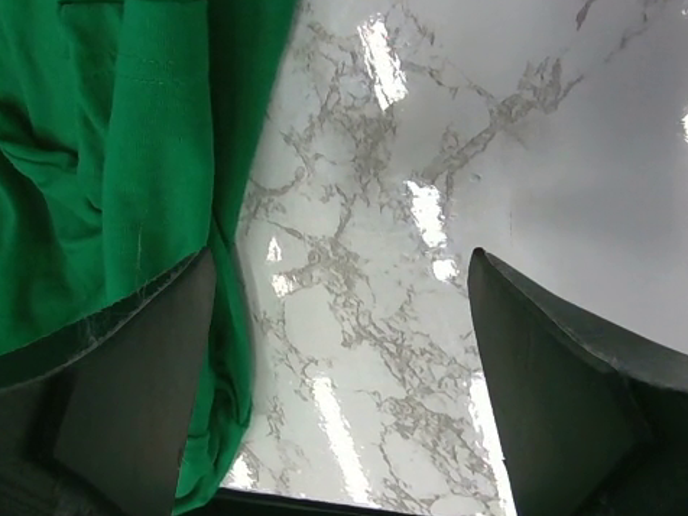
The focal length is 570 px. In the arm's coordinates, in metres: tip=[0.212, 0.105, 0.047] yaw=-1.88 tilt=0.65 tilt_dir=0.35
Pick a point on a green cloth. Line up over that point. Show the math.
Green cloth: pixel (91, 5)
Going straight down, the gripper lands at: (390, 214)
Gap right in the image ≈ -0.089 m
Gap up in the image ≈ 0.064 m
Image right, in the arm's axes = (cos(yaw), sin(yaw)) = (cos(-1.88), sin(-1.88)) = (-0.304, -0.953)
Image up, in the arm's axes = (-sin(yaw), cos(yaw)) = (0.953, -0.304)
Move = gap right * image right + gap up * image up = -0.089 * (-0.304, -0.953) + 0.064 * (0.953, -0.304) = (0.088, 0.065) m
Goal = tip + move = (0.212, 0.105) + (0.088, 0.065) = (0.300, 0.170) m
Length of the move = sqrt(0.088^2 + 0.065^2) = 0.109 m
Lined up to begin with (within 0.02 m)? 0.109 >= 0.02, so no
